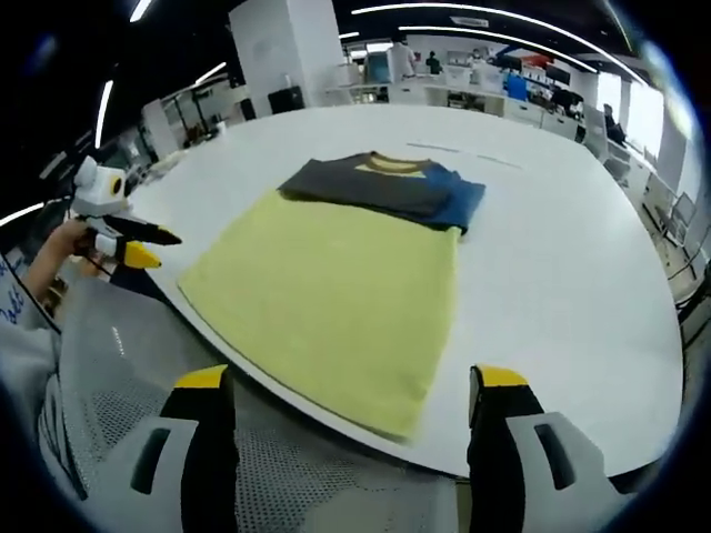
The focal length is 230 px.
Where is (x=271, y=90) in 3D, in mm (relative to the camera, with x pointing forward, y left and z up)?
(2305, 1043, 2316)

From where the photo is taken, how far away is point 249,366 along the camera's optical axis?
0.20 metres

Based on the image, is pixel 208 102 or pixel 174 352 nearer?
pixel 174 352

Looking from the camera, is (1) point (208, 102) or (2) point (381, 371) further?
(1) point (208, 102)

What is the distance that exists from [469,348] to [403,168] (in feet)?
1.15

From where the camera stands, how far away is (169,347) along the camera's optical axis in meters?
0.23

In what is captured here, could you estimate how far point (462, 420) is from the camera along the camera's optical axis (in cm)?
14.5

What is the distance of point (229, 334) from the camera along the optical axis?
0.23m

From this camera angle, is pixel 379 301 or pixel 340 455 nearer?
pixel 340 455

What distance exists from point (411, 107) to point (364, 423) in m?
1.11

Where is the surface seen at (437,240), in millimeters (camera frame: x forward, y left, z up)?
(276, -106, 34)

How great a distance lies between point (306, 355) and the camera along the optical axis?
0.21 m

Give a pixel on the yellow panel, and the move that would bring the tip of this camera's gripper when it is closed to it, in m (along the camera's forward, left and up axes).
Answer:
(334, 289), offset (0.125, 0.029, 0.032)

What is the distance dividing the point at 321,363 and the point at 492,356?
0.16 meters

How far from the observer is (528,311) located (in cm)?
19.3

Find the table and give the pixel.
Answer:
[566, 254]

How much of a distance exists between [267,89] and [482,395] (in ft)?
11.45

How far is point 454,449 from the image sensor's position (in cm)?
12.9

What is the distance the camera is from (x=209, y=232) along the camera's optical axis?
0.38m
